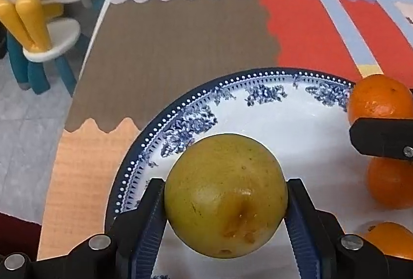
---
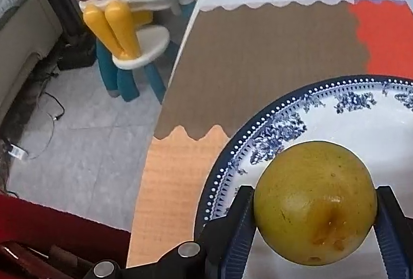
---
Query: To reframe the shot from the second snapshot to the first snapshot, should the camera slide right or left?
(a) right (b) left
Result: a
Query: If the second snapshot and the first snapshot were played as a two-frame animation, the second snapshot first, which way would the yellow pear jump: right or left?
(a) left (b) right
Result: a
